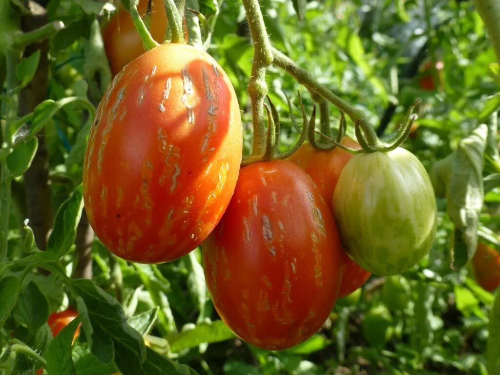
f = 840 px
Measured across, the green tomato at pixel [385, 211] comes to 3.4cm.
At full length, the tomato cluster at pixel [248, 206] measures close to 11.1cm.
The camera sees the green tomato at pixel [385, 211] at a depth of 28.2cm.
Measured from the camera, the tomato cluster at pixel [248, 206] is 27.8cm away.
